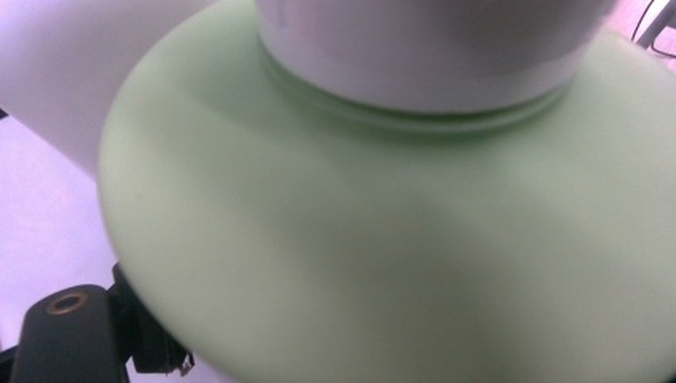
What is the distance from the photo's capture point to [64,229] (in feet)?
0.82

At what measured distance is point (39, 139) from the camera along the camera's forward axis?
30.0cm

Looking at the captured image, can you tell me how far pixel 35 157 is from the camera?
28.9 centimetres

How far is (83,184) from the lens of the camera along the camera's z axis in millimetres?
274

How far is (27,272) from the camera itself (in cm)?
23.3
